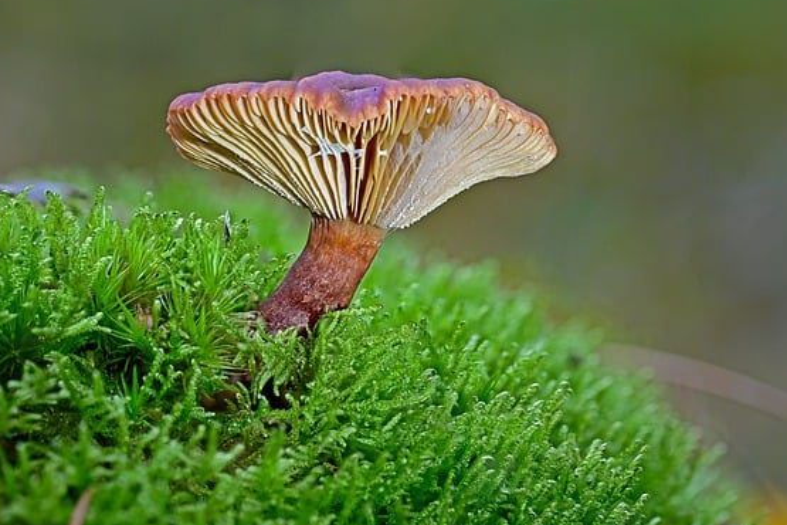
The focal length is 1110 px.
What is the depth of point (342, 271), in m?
0.163
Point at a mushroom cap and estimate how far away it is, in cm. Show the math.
Pixel: (362, 139)
Opposite edges: (169, 134), (555, 148)
Apparent size = sqrt((555 - 169)**2 + (148 - 134)**2) = 386 px
Actual size ~ 5.3 cm
Depth = focal length * actual size / apparent size = 1110 * 5.3 / 386 = 15.2 cm
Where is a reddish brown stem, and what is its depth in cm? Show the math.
Pixel: (322, 274)
Opposite edges: (270, 331), (366, 226)
Apparent size = sqrt((366 - 270)**2 + (331 - 226)**2) = 142 px
Actual size ~ 2.1 cm
Depth = focal length * actual size / apparent size = 1110 * 2.1 / 142 = 16.4 cm
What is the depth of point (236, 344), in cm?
15.0
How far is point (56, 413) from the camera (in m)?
0.131
